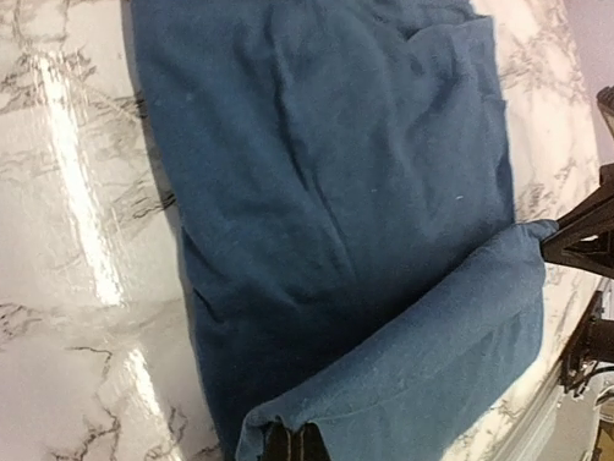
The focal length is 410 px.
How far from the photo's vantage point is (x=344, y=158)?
19.2 centimetres

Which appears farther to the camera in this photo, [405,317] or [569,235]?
[569,235]

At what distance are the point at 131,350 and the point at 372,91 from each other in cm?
16.3

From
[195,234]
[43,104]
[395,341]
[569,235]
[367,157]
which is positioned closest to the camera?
[43,104]

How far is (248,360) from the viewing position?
16.6cm

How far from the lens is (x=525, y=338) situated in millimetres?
302

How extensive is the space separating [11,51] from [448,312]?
22.5 centimetres

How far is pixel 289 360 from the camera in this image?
17.7 centimetres

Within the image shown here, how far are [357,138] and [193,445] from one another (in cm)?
15.9

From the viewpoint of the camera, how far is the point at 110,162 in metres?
0.14

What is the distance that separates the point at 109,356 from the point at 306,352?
87 mm

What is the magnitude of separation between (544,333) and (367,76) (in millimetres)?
346

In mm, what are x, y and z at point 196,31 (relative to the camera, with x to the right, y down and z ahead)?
(-43, -78, 145)

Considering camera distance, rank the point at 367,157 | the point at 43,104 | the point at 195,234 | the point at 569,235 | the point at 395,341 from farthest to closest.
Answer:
the point at 569,235 > the point at 367,157 > the point at 395,341 > the point at 195,234 > the point at 43,104

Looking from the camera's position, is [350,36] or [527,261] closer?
[350,36]

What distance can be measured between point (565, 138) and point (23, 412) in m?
0.55

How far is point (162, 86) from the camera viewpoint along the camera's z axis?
0.460 feet

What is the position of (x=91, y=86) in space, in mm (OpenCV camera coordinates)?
(-78, -52, 129)

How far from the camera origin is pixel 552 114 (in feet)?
1.31

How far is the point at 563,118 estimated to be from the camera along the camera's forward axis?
42.9cm

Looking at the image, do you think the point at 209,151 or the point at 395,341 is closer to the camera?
the point at 209,151

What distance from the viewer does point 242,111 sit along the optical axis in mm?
160

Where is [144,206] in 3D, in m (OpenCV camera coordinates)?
(-0.059, -0.009, 0.143)
